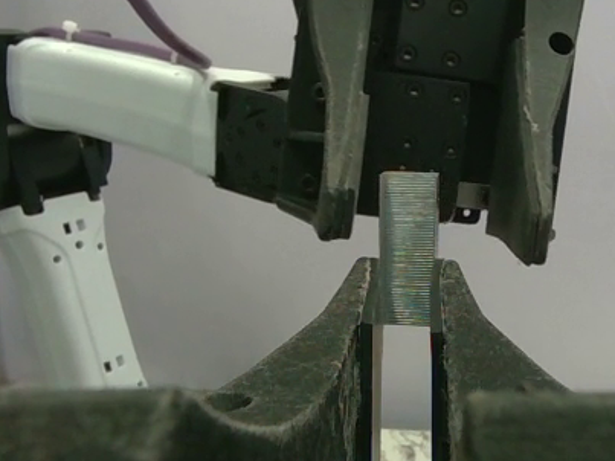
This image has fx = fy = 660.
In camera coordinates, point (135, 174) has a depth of 777 millimetres.
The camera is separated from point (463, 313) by 104 millimetres.
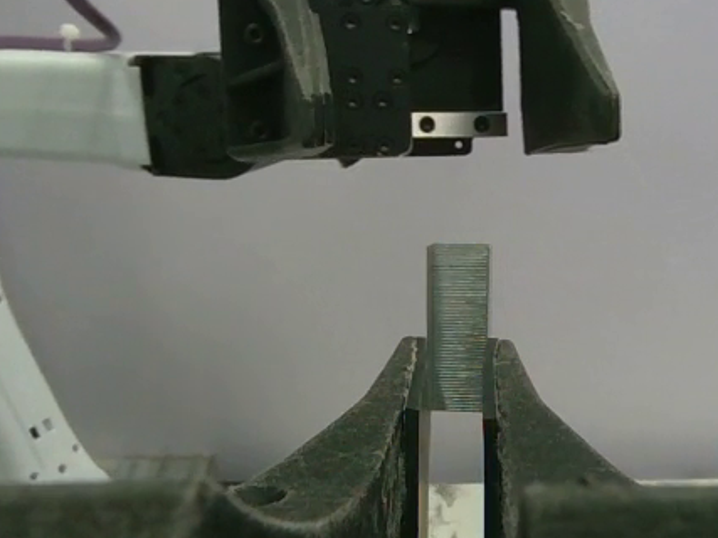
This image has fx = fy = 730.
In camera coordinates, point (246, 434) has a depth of 822 millimetres.
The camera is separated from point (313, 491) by 74 millimetres.
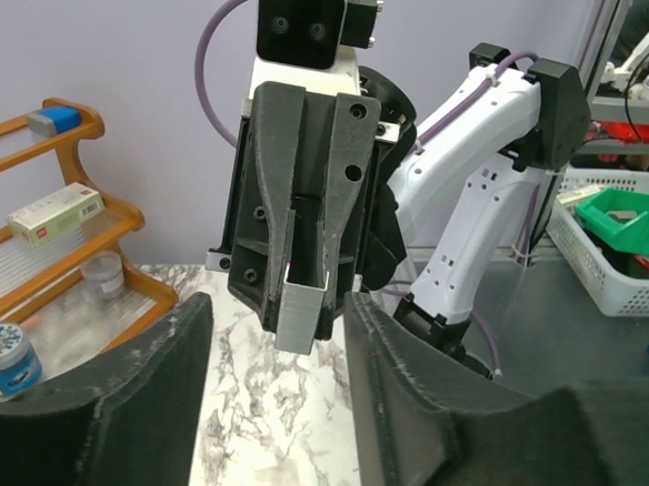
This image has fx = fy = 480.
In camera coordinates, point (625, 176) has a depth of 1009 millimetres.
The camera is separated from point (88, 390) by 72 millimetres.
